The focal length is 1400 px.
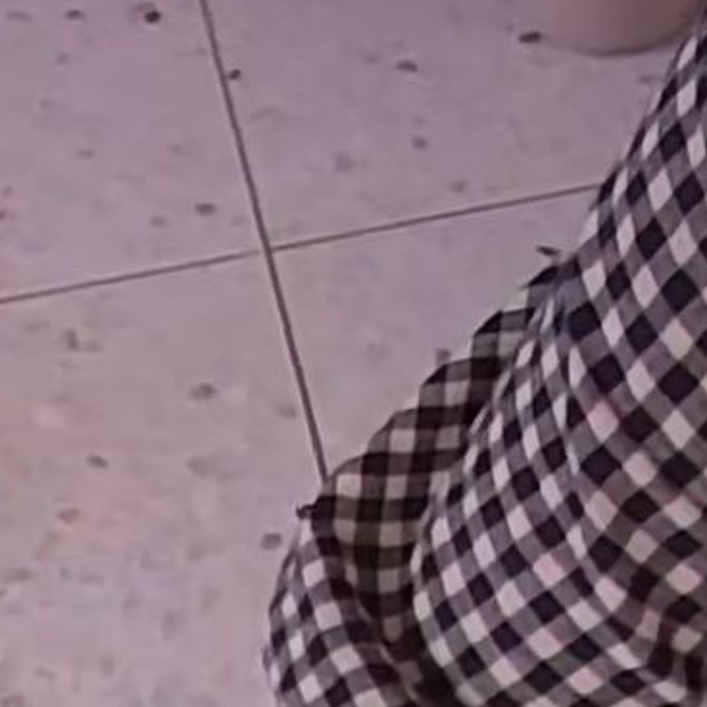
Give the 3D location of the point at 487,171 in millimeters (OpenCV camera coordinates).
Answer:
(123, -167, 1280)

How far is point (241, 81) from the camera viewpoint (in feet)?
4.552

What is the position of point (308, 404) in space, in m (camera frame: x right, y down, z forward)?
(-0.035, 0.040, 1.113)

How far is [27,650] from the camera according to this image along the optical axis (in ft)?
3.235

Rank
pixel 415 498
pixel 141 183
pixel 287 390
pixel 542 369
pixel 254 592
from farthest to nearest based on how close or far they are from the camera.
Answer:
pixel 141 183
pixel 287 390
pixel 254 592
pixel 415 498
pixel 542 369

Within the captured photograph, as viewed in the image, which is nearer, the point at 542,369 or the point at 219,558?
the point at 542,369

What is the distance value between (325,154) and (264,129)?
0.071 metres

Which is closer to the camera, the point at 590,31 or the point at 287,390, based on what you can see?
the point at 287,390

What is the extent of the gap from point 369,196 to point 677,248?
1.030 meters

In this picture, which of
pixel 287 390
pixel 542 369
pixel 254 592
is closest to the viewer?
pixel 542 369

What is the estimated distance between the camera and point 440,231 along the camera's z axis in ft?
4.054

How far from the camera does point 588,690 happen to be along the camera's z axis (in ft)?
0.995

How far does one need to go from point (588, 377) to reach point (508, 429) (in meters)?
0.034

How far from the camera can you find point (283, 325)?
1.172 meters

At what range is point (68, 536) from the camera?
3.449ft

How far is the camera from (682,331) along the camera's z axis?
26.4 centimetres

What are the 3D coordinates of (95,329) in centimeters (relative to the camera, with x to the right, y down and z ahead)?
(-21.7, -2.1, 118.8)

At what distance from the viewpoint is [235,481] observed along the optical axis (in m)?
1.073

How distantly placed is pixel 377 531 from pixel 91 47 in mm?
1201

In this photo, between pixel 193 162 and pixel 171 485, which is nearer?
pixel 171 485

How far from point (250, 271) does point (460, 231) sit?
0.188 metres

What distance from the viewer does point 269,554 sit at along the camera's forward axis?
1.033 meters

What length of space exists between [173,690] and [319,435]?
230 mm
